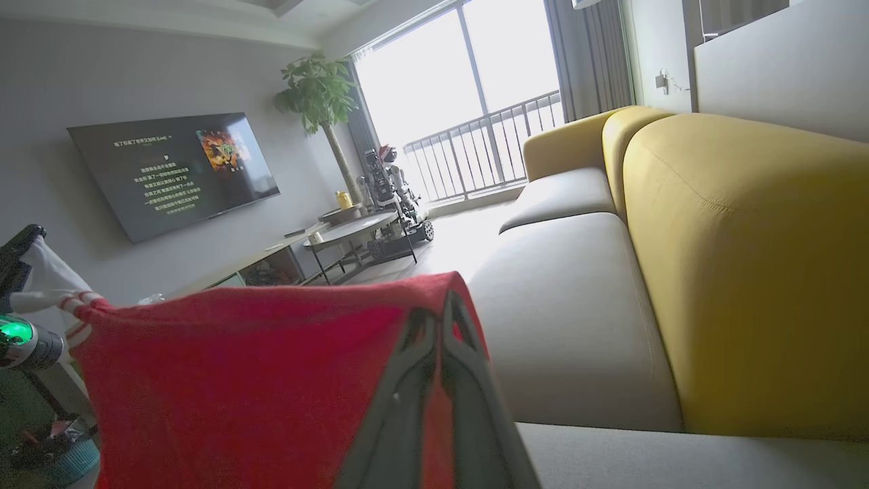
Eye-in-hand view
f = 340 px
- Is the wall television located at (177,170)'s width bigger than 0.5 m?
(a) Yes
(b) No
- (a)
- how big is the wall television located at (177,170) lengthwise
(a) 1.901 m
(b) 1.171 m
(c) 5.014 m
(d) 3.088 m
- (b)
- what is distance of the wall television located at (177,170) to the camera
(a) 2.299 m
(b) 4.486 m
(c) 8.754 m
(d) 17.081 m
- (a)
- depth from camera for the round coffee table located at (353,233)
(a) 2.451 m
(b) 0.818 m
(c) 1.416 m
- (a)
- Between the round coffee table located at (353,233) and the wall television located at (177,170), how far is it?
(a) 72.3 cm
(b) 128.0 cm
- (b)
